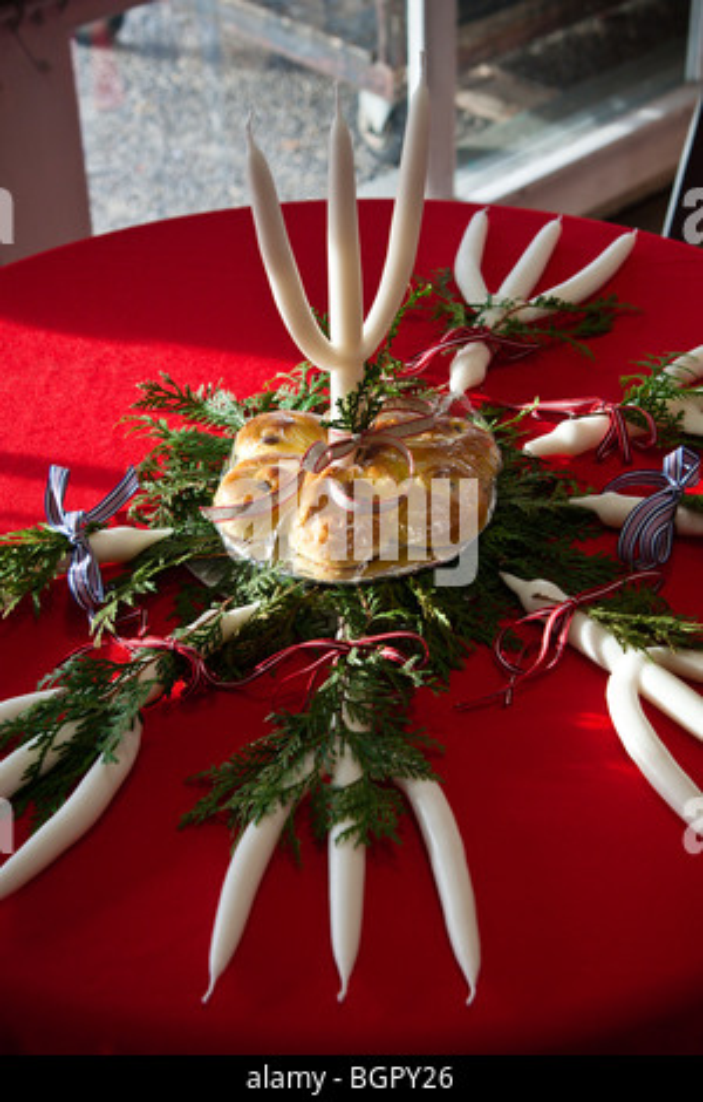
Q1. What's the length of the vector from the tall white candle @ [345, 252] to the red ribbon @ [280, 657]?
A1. 0.26 meters.

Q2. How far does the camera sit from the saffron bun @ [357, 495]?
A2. 1.30 meters.

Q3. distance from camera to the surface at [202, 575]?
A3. 1.35 meters.

